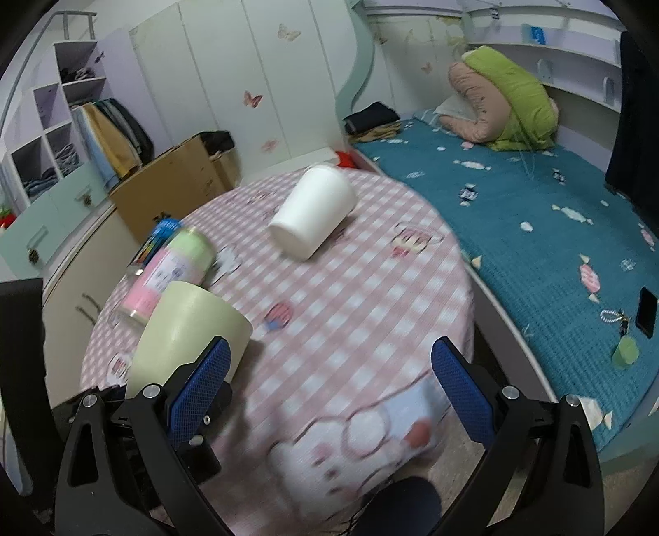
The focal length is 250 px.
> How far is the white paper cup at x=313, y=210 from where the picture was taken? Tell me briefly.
Roughly 0.245m from the viewpoint.
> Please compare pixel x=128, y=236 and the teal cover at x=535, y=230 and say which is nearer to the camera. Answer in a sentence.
The nearer one is the teal cover at x=535, y=230.
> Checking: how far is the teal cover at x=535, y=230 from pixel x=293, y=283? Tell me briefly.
Just about 0.722m.
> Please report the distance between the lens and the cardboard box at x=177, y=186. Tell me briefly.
Looks like 0.905m.
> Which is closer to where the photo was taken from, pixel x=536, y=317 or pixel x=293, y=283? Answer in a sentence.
It's pixel x=293, y=283.
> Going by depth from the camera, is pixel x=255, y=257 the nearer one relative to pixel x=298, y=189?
No.
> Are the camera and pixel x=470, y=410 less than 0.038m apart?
No.
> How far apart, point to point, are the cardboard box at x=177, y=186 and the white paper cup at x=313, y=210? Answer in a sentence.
It's about 0.959m.
